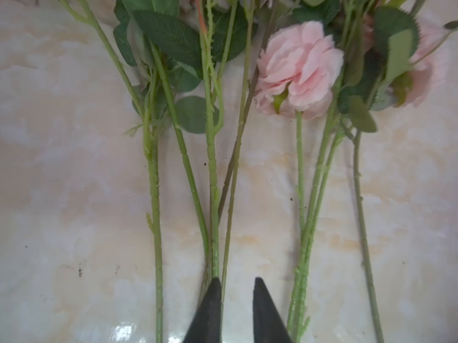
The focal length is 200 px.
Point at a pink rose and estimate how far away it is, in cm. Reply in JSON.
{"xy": [300, 62], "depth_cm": 14.6}
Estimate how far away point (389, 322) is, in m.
0.178
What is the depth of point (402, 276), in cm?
18.5
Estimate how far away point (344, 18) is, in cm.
18.8
